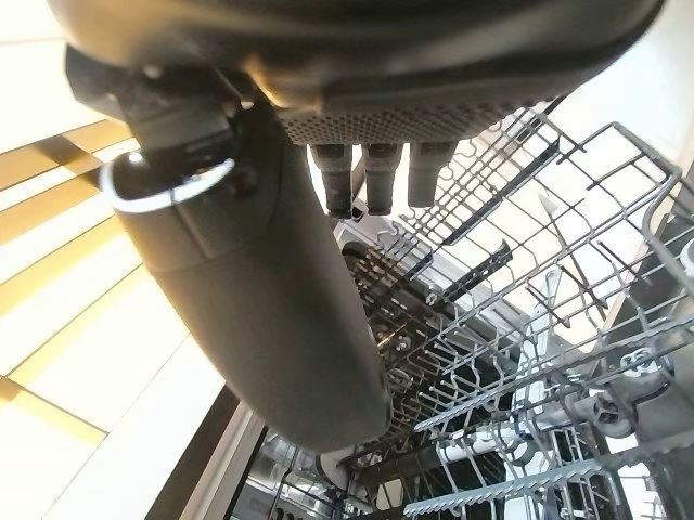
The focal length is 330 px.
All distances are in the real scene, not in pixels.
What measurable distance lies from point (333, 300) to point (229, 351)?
0.077ft

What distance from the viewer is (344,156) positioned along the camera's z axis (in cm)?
12.9

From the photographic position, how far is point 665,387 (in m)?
0.258

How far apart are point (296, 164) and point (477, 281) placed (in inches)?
20.61

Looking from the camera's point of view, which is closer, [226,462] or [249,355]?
[249,355]

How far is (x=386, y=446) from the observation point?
47.5cm

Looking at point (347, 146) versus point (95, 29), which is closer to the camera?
point (95, 29)

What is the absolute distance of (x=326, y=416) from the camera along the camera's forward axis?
0.081 metres

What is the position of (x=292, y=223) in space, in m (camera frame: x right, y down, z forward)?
(-0.010, -0.008, 0.059)

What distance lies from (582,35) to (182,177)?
59 mm

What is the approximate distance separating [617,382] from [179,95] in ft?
1.206

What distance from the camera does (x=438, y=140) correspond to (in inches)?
3.38

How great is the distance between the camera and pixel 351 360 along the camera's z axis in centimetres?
7.8

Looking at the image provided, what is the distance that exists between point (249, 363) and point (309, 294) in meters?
0.020

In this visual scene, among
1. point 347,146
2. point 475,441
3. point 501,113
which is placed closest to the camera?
point 501,113

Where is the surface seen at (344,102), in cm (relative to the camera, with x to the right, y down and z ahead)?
(0.0, -2.8, 5.5)

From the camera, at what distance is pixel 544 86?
0.165ft

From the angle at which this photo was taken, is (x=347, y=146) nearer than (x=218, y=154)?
No

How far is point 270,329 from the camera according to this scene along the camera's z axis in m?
0.064

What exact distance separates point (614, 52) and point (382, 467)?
535mm

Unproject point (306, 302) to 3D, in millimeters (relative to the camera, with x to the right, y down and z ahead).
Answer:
(-8, 6, 65)

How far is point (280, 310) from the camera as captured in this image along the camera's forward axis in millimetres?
63

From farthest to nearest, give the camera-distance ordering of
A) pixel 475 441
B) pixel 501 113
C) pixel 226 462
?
pixel 475 441 > pixel 226 462 > pixel 501 113
